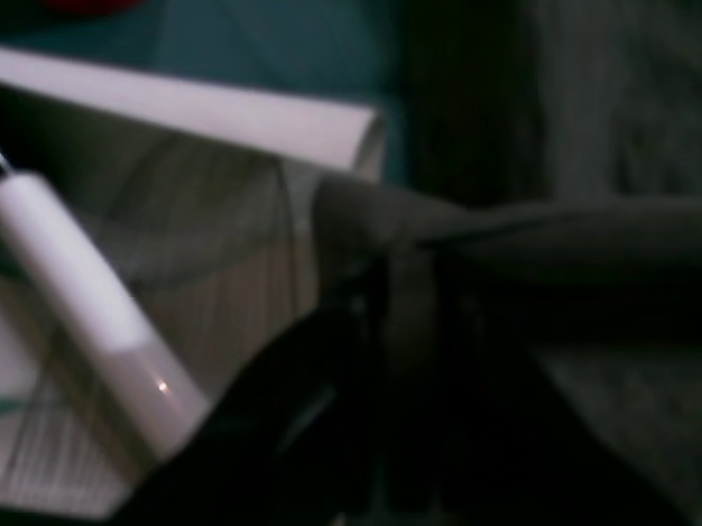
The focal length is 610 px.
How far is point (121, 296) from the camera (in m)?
0.154
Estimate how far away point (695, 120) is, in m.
0.159
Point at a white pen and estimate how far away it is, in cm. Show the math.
Position in the image: (92, 300)
Edge pixels: (20, 264), (77, 222)
Size in pixels = √((77 - 20)² + (264 - 222)²) = 71 px
True size ≈ 1.7 cm
Depth = focal length · true size / size in pixels = 610 · 1.7 / 71 = 14.6 cm
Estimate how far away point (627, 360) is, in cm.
15.1
